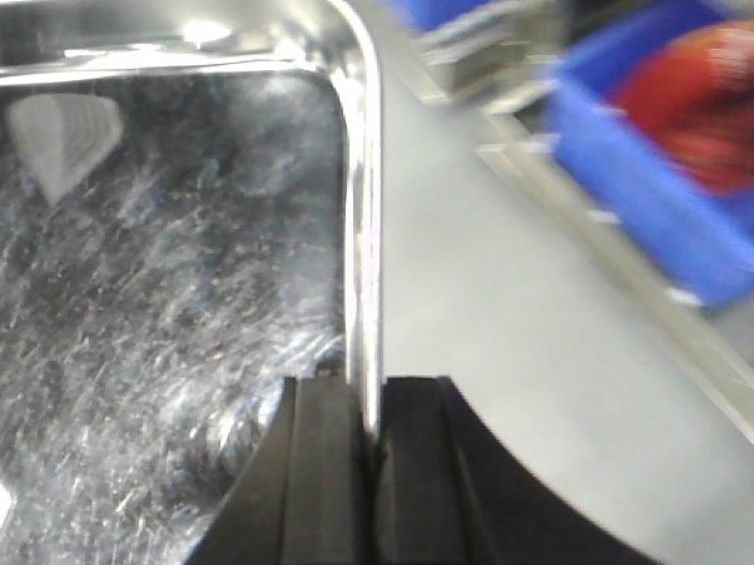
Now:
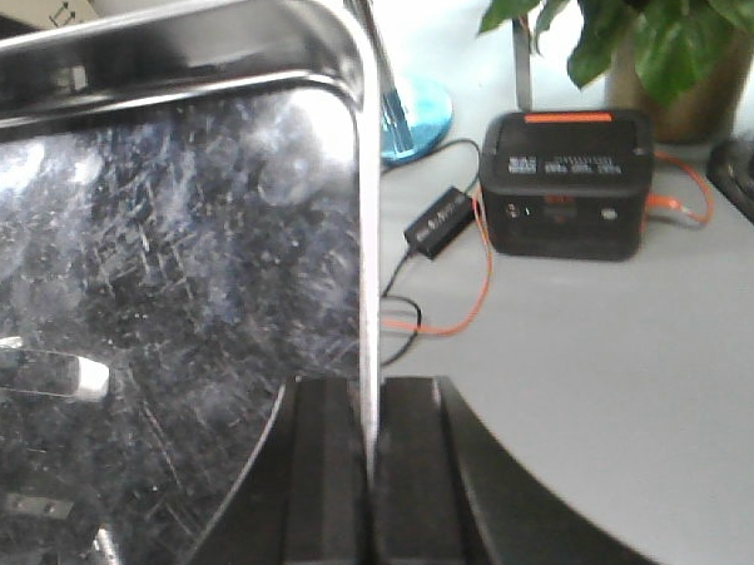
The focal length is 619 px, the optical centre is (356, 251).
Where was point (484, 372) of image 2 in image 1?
[422, 259]
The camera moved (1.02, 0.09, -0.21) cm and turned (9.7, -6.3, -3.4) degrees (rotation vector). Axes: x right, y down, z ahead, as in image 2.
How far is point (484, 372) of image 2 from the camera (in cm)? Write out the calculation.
Same point in image 1: (422, 259)
Lens distortion: small
Without the rotation = (422, 259) rotated by (-9.7, 6.3, 3.4) degrees = (490, 372)
Disparity in x = 490 - 484 = 6 px, too small to triangulate
Depth by eye: about 101.6 cm
